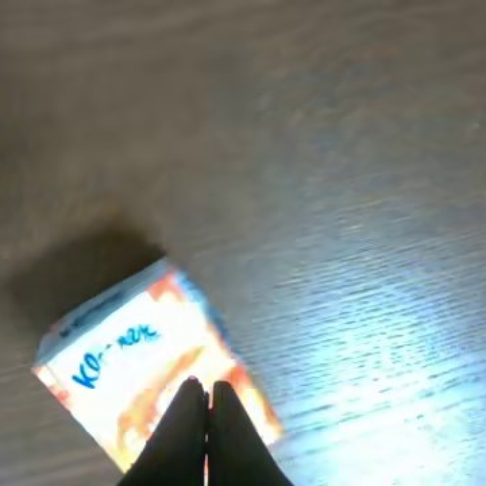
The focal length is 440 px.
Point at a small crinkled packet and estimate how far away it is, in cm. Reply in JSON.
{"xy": [138, 339], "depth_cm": 13.4}
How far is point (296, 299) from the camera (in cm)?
17.1
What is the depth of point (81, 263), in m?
0.154
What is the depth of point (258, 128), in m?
0.154
